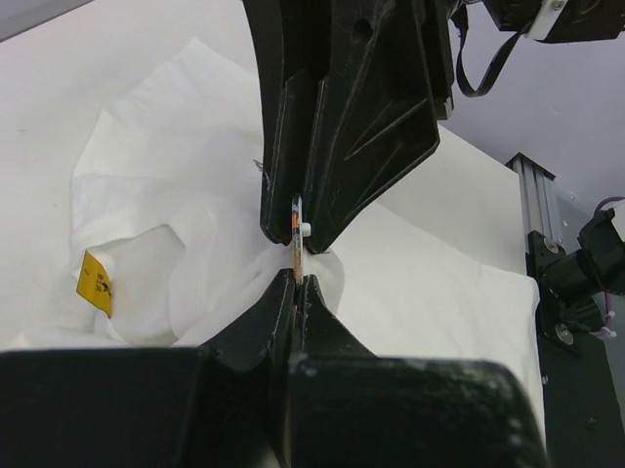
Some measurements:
(1) Checking: how far is the yellow label at pixel x=95, y=283 from my camera right now? (Unit: cm) No need to be exact.
Solution: approx. 29cm
(2) In terms of depth, which comes first from the camera: the brooch at pixel x=296, y=234 or the spot at pixel x=39, y=174?
Solution: the brooch at pixel x=296, y=234
(3) The spot at pixel x=42, y=297 closer than 10cm to the lens?
Solution: nope
(4) What depth does the camera see the spot at pixel x=295, y=322 at? (Unit: cm) No need to be exact.
Solution: approx. 10cm
